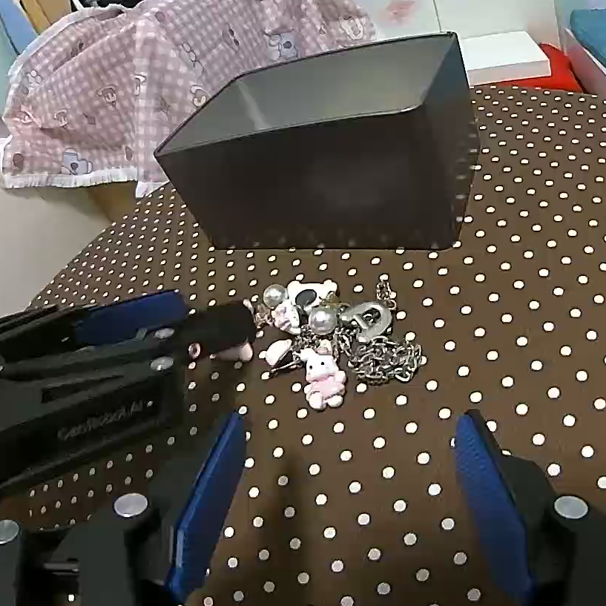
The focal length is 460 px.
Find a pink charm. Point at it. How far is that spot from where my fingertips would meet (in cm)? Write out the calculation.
Where the fingertips would meet: at (351, 429), depth ≈ 12.9 cm
Pink charm: at (326, 380), depth ≈ 16.5 cm
Ahead = object depth − fingertip depth = 16.5 − 12.9 = 3.6 cm
Right of the fingertips ≈ -0.9 cm
Down from the fingertips ≈ -0.8 cm
Total distance = √(ahead² + right² + down²) = √(3.6² + (-0.9)² + (-0.8)²) = 3.8 cm
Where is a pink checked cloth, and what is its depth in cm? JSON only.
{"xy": [108, 82], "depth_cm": 72.1}
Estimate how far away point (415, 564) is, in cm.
11.7
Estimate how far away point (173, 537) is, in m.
0.068
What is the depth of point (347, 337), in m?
0.178
